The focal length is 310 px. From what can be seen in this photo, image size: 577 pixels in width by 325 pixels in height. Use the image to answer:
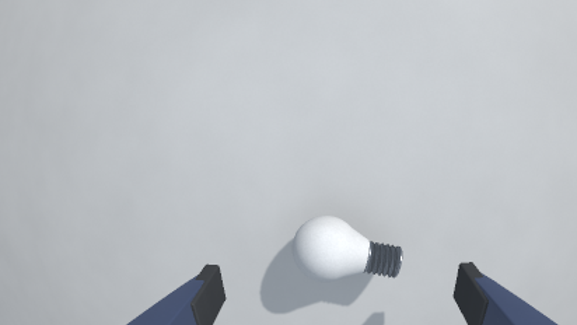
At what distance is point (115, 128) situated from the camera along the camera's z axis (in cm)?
14.6

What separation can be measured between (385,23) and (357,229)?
90 millimetres

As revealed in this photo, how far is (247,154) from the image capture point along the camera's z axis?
0.136 m

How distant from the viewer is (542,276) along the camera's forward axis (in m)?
0.118

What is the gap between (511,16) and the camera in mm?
104

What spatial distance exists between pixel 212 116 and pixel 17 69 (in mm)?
168

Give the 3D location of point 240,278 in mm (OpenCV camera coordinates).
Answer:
(-25, 57, 147)

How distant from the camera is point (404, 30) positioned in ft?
0.378

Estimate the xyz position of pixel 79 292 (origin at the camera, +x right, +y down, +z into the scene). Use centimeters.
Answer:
(-15.3, 8.5, 17.5)

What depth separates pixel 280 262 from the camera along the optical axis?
0.141 meters

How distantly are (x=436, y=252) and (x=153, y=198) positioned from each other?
14.0 centimetres

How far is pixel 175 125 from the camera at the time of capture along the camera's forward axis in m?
0.140

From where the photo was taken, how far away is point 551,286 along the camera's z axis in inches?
4.64

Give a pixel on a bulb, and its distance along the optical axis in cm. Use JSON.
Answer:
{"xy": [341, 251], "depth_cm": 10.9}

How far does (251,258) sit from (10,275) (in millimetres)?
255

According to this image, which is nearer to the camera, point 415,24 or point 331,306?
point 415,24
